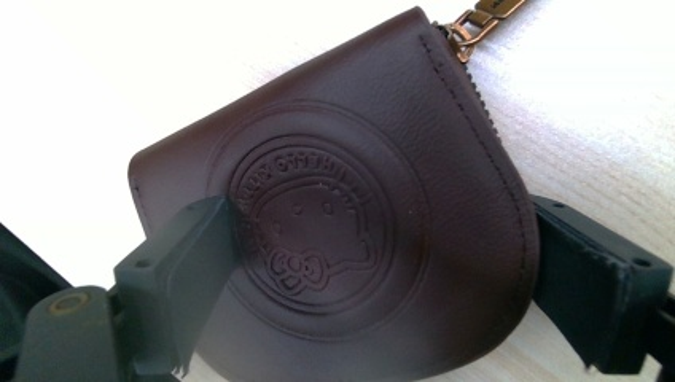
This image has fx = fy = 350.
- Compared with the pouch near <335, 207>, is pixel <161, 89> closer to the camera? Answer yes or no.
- no
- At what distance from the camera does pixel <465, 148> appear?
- 7.5 centimeters, roughly.
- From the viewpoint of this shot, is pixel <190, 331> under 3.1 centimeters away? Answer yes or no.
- no
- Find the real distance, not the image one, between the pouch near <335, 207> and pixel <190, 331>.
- 4.1 centimeters
